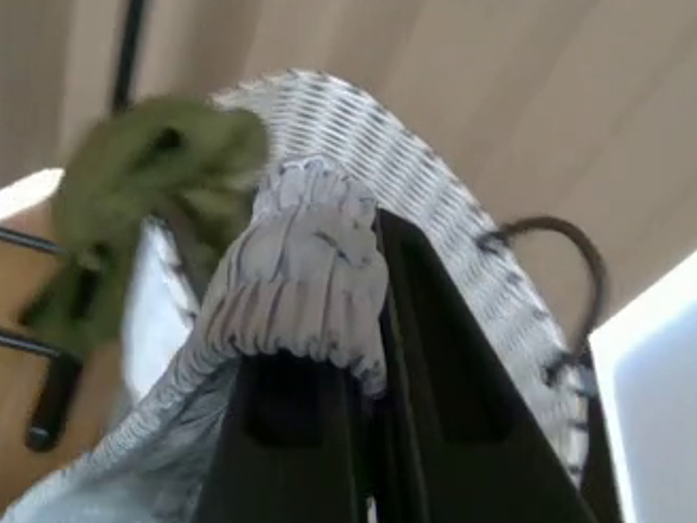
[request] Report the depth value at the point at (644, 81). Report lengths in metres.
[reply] 0.851 m
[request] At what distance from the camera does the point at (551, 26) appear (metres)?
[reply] 0.831 m
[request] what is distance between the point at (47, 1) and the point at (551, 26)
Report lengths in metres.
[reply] 0.607 m
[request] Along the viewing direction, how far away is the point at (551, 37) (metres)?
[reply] 0.839 m
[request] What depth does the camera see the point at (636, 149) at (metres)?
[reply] 0.918 m
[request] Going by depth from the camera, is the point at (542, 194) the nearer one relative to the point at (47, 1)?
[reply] no
